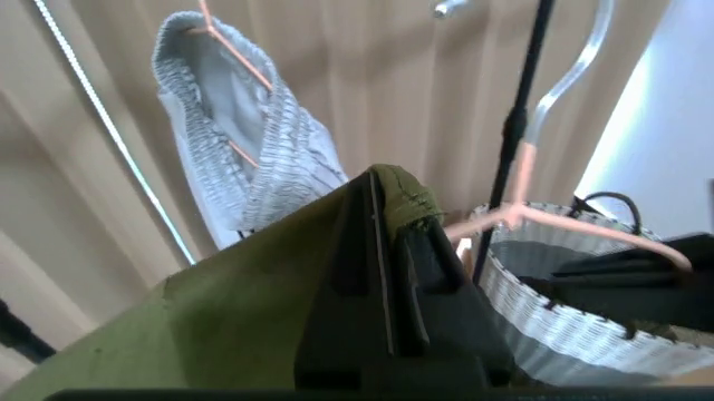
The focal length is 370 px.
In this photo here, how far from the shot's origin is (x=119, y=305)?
0.841m

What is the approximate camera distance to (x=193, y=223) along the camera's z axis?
770 millimetres

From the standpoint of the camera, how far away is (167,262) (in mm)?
828

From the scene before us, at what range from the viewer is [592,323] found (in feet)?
2.280
